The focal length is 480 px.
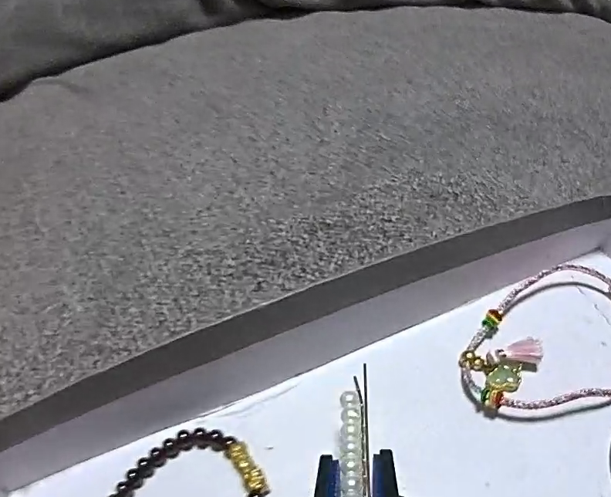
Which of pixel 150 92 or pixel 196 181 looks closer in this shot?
pixel 196 181

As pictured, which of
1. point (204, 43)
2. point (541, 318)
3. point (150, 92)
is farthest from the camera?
point (204, 43)

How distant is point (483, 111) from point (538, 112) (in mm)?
48

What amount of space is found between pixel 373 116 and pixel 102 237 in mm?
181

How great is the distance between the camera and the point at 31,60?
1.426 ft

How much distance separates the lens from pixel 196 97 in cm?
34.6

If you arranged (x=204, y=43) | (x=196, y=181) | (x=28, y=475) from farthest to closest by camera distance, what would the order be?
(x=204, y=43), (x=196, y=181), (x=28, y=475)

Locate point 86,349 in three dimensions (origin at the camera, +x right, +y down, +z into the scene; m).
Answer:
(-0.092, 0.037, 0.179)

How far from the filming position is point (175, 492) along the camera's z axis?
5.22 inches

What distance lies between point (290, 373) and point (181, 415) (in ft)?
0.131

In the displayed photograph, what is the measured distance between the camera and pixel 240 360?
147mm

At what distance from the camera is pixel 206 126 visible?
30.9 cm

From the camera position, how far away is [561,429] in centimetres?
13.6

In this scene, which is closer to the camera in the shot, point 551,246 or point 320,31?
point 551,246

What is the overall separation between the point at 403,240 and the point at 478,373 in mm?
75

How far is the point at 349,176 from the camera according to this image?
25.2cm

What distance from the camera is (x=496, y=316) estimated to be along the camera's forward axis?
0.167 m

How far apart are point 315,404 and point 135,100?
12.02 inches

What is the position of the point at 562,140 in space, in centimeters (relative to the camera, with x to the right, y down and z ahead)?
(17.0, -8.2, 28.6)

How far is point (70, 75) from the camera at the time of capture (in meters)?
0.436

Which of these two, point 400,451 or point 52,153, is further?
point 52,153

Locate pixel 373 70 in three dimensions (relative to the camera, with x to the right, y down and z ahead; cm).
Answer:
(5.1, -14.7, 36.7)

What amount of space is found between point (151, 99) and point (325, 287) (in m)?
0.277
